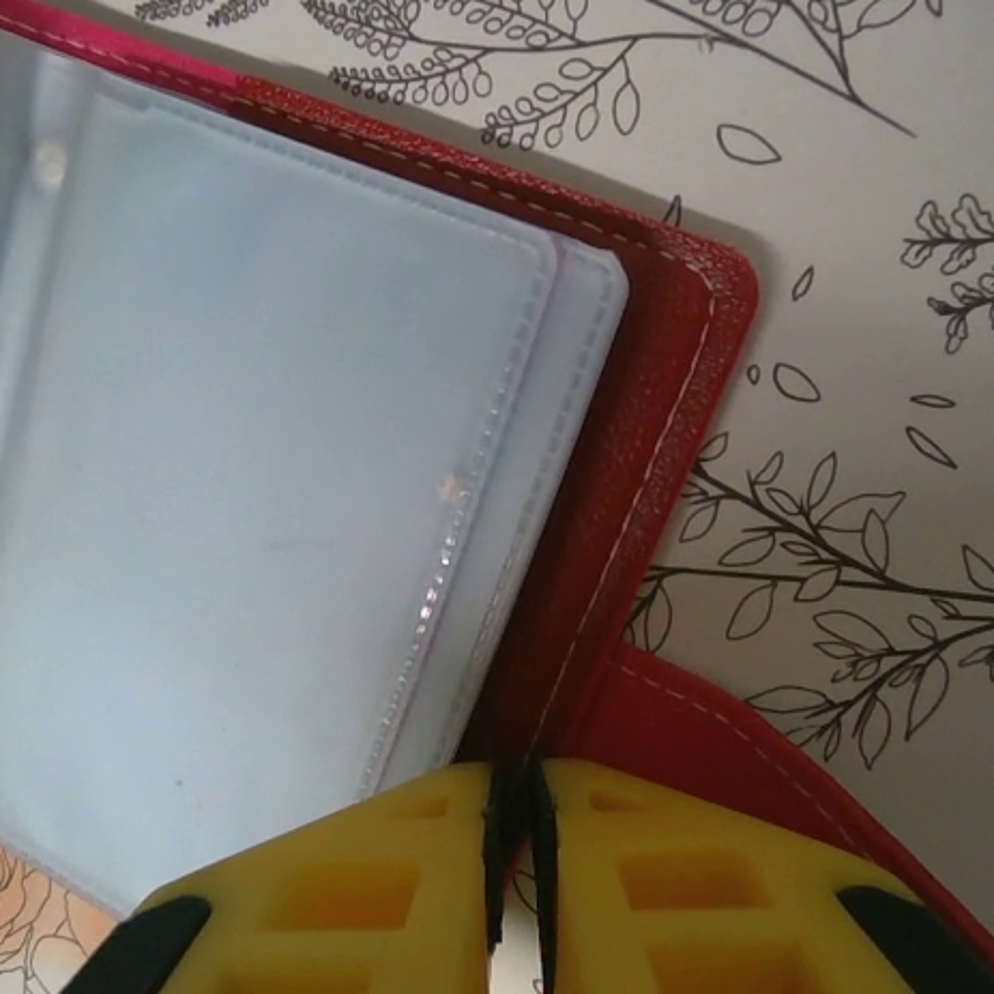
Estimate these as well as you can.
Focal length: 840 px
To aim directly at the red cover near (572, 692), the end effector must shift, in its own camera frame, up.
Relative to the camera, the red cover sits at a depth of 9 centimetres.
